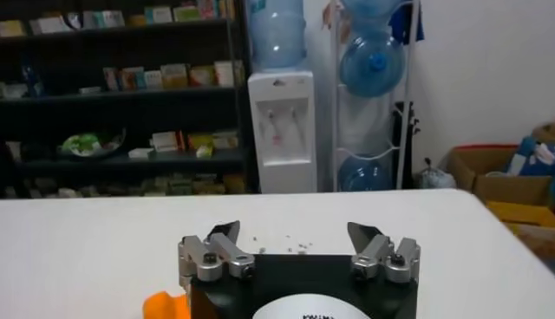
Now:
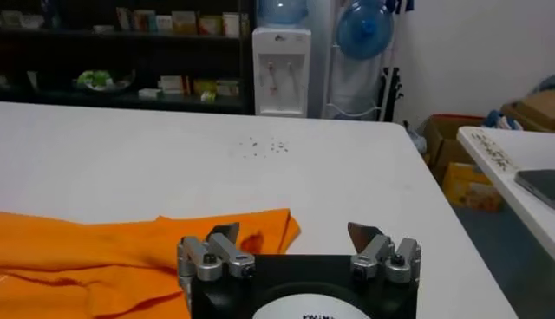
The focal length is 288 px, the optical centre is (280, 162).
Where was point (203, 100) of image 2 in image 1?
[199, 156]
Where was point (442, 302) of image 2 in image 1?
out of view
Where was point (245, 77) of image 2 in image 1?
[243, 126]
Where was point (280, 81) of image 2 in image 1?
[283, 128]
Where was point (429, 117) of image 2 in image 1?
[451, 150]
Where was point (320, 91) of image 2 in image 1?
[327, 134]
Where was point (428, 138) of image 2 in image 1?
[456, 174]
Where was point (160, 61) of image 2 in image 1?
[152, 118]
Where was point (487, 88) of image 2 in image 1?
[513, 114]
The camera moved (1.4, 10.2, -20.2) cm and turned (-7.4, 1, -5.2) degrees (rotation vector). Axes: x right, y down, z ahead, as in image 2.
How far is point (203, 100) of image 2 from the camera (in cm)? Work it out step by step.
Match in image 1: (199, 156)
Lens distortion: small
Without the rotation = (199, 156) rotated by (7.4, -1, 5.2) degrees = (195, 111)
Shift in y = 111 - 100 = 11 px
Pixels from centre = 111 - 162 = -51 px
Depth = (focal length · move down - pixels from centre · move ahead) / shift = (288 · 10.2 - (-51) · (-20.2)) / 11 = (2937.6 - 1030.2) / 11 = 1907.4 / 11 = 173.4 cm
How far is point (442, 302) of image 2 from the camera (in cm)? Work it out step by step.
Match in image 1: out of view, so can't triangulate
Depth by eye ≈ 30.1 cm
